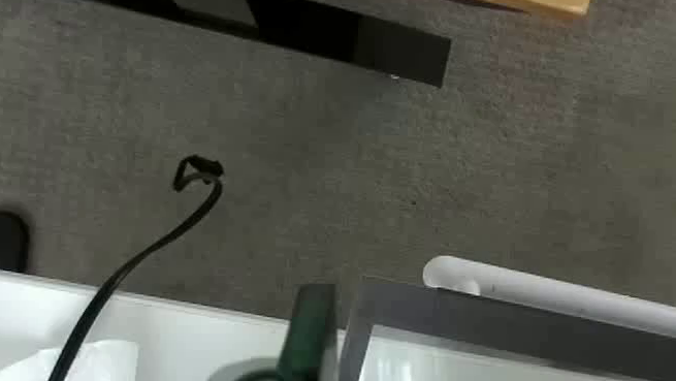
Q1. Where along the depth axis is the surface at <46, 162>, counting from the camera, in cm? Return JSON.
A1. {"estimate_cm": 118.3}

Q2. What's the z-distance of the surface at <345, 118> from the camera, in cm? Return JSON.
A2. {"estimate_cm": 118.6}

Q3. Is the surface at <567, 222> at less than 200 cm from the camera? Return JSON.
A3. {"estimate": true}

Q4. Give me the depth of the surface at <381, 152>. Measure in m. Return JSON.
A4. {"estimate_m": 1.189}

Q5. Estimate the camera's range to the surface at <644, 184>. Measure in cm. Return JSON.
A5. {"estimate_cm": 119.4}

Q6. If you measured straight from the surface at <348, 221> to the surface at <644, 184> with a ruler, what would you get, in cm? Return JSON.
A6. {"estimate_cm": 48.2}

